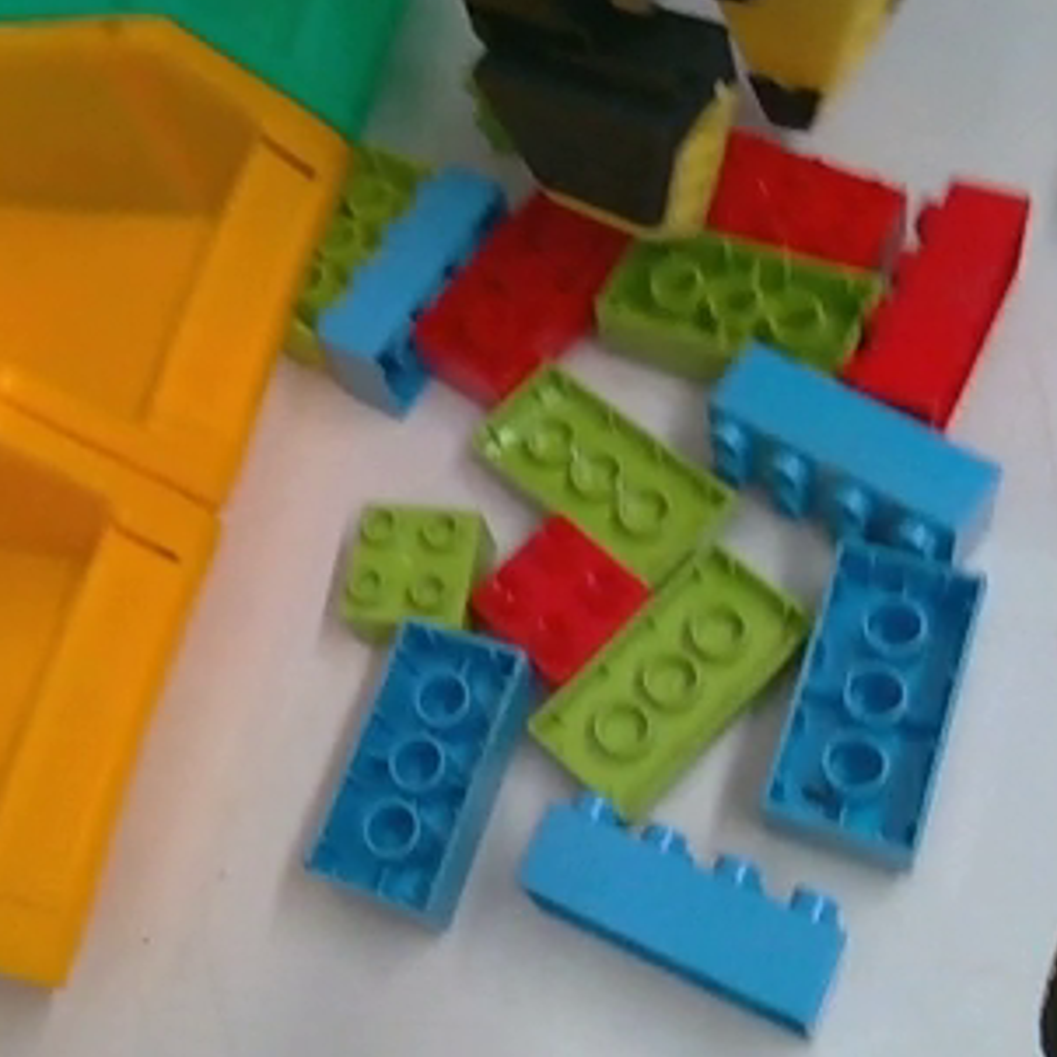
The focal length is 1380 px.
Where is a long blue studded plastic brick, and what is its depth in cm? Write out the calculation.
Pixel: (834, 460)
Edge pixels: (711, 397), (981, 532)
Apparent span = √((981 − 711)² + (532 − 397)²) = 302 px
True span ≈ 6.5 cm
Depth = focal length × true span ÷ apparent span = 1380 × 6.5 ÷ 302 = 29.7 cm
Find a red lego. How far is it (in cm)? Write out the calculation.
Pixel: (561, 593)
Edge pixels: (516, 643), (601, 549)
Apparent span = √((601 − 516)² + (643 − 549)²) = 127 px
True span ≈ 3.0 cm
Depth = focal length × true span ÷ apparent span = 1380 × 3.0 ÷ 127 = 32.6 cm
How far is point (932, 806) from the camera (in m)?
0.30
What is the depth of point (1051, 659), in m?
0.30
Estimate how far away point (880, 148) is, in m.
0.38
